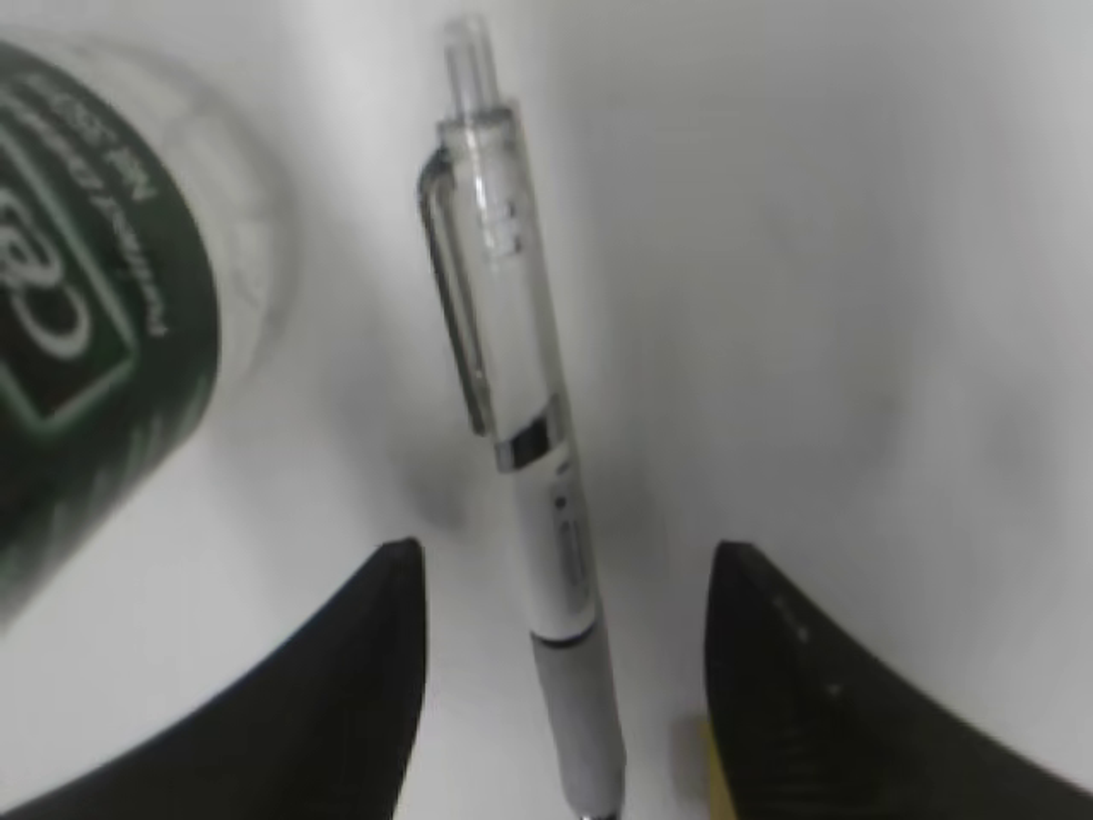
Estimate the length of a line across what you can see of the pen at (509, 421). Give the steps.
Actual size ~ 1.6 cm
Opposite edges: (473, 429), (567, 411)
Size in the image = sqrt((567 - 473)**2 + (429 - 411)**2) = 96 px
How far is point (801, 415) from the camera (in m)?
0.14
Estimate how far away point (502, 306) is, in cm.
12.3
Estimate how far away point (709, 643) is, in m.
0.12
